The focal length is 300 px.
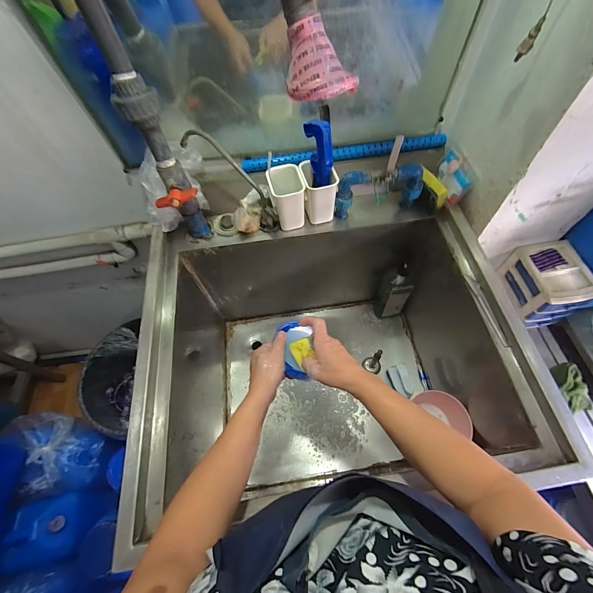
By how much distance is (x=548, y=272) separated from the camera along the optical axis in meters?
0.717

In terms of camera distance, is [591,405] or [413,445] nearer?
[413,445]

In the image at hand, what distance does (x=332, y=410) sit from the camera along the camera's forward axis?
88.4 centimetres

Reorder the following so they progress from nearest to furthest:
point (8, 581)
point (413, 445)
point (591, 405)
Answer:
1. point (413, 445)
2. point (591, 405)
3. point (8, 581)

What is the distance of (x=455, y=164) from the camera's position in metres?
0.674

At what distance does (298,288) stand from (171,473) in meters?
0.629

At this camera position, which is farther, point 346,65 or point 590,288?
point 590,288

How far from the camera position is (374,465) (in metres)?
0.797

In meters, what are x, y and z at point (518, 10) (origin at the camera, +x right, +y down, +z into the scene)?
(0.370, -0.471, 0.499)

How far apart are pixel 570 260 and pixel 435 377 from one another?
484mm

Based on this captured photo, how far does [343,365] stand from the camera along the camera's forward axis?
44.3 cm

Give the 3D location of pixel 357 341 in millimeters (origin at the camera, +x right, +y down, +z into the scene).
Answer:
(213, 160, 999)

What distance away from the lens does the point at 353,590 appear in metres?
0.203

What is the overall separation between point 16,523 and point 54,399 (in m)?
0.814

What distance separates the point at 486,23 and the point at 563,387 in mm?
795

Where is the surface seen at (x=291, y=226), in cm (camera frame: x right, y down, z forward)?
(-1.0, -16.3, 71.7)

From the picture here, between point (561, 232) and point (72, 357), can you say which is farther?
point (72, 357)

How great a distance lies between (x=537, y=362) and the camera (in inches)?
19.59

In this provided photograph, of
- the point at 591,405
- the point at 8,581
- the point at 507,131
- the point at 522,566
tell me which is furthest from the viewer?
the point at 8,581

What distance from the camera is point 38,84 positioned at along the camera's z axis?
23.05 inches

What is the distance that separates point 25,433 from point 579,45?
63.80 inches

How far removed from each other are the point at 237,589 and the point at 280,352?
31.5cm

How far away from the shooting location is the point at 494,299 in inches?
22.62
